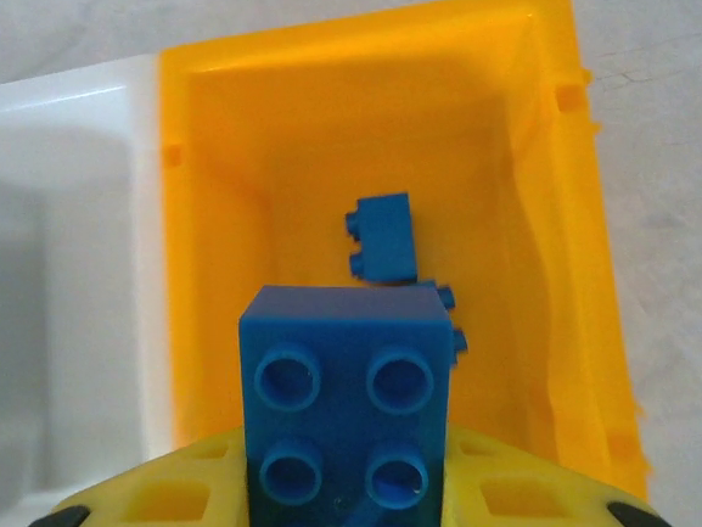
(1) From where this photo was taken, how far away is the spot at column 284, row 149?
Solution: 203 mm
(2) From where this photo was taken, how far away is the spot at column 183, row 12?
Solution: 235 mm
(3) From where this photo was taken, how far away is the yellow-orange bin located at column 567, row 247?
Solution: 124 mm
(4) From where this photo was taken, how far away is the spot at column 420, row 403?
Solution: 71 mm
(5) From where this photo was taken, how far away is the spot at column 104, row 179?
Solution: 228 mm
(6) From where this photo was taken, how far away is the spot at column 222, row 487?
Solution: 66 mm
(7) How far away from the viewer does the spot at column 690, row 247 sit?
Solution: 190 mm
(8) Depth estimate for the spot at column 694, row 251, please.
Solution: 190 mm
